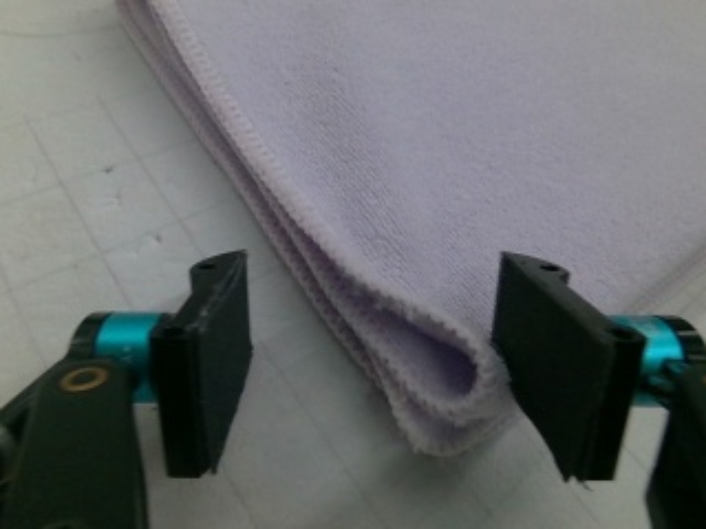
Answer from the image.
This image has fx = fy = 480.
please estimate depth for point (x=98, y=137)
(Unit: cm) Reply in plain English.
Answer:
Estimated at 12.5 centimeters.
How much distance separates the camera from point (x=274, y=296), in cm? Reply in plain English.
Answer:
10.5 centimeters, roughly.
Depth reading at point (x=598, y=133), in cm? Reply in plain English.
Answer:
Roughly 18.1 centimeters from the viewpoint.
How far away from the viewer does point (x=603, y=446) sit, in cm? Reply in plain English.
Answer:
That's 6.8 centimeters.
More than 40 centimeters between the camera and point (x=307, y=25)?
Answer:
nope
